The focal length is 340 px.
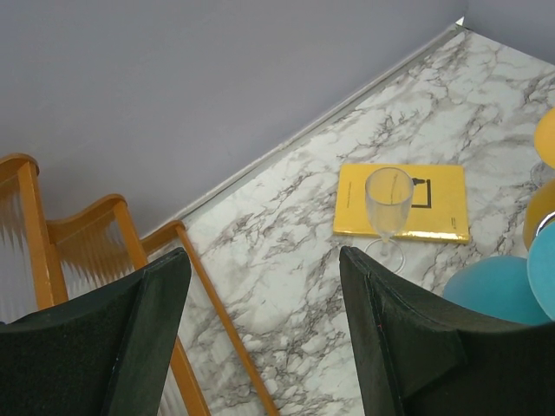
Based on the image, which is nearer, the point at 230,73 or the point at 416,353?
the point at 416,353

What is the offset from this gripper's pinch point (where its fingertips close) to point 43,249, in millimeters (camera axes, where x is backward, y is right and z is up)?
(-197, -237, -19)

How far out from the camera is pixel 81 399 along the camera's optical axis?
7.0 centimetres

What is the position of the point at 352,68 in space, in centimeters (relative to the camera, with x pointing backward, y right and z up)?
(-72.9, 15.5, 31.0)

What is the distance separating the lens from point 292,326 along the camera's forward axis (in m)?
0.540

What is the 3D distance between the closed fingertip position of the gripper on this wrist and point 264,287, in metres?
0.449

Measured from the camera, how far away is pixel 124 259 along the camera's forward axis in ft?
1.783

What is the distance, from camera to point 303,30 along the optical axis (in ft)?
1.968

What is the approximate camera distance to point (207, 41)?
0.515 metres

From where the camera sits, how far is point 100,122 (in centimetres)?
50.1

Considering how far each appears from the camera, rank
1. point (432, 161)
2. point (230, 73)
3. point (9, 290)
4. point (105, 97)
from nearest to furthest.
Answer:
1. point (9, 290)
2. point (105, 97)
3. point (230, 73)
4. point (432, 161)

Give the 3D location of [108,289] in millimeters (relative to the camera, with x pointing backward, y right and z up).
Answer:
(-96, -49, -22)

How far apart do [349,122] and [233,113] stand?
0.837 feet

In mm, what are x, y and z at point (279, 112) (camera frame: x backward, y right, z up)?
(-690, -2, 204)

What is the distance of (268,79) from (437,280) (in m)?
0.451

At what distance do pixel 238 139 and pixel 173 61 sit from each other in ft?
0.663

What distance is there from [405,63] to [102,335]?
866 mm

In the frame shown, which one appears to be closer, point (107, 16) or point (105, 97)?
point (107, 16)

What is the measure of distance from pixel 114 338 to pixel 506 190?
2.145 feet

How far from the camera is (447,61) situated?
75.8 centimetres

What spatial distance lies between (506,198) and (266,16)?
1.630 feet

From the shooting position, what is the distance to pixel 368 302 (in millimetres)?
105

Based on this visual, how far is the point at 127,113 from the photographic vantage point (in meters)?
0.516

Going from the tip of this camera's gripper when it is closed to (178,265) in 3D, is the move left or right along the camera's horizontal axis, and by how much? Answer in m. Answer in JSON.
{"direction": "left", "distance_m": 0.032}

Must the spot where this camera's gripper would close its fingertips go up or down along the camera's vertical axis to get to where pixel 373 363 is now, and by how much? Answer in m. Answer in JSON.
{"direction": "down", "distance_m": 0.026}

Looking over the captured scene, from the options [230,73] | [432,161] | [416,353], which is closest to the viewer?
[416,353]

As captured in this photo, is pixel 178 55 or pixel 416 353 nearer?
pixel 416 353
